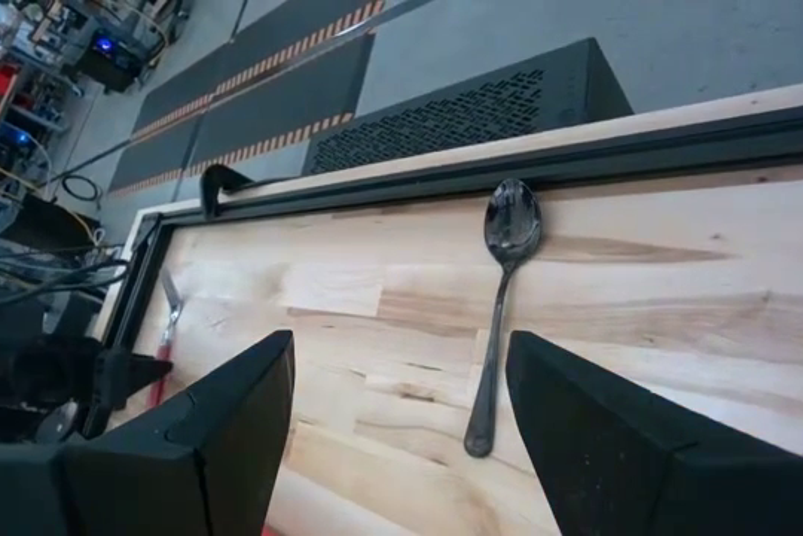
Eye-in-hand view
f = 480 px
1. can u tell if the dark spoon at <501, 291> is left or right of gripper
Right
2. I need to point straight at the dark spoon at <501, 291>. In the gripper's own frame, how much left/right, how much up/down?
Right by 3.1 in, down by 2.5 in
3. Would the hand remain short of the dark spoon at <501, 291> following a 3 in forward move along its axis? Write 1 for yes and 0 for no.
1
